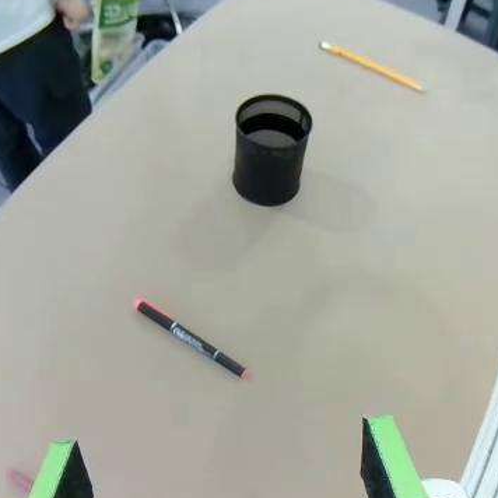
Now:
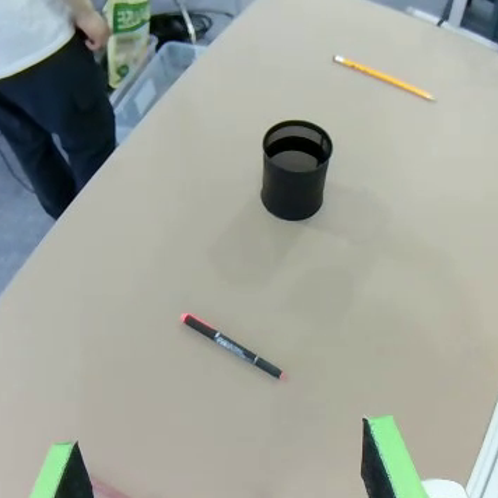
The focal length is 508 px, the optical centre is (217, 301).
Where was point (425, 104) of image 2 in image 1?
[415, 95]
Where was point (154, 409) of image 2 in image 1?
[100, 404]
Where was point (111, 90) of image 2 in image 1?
[92, 85]
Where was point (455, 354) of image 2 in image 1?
[441, 359]
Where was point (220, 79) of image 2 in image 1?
[198, 60]
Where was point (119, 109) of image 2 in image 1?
[100, 105]
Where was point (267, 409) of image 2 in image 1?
[227, 410]
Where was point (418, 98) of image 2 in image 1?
[408, 89]
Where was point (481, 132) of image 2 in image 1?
[474, 127]
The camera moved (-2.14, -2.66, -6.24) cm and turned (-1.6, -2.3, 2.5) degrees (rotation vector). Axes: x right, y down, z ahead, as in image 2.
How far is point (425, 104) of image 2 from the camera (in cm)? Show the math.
Match in image 1: (415, 95)
Lens distortion: too large to triangulate
Depth: about 72.7 cm
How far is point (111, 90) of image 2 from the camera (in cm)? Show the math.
Match in image 1: (92, 85)
Lens distortion: too large to triangulate
Depth: about 187.0 cm
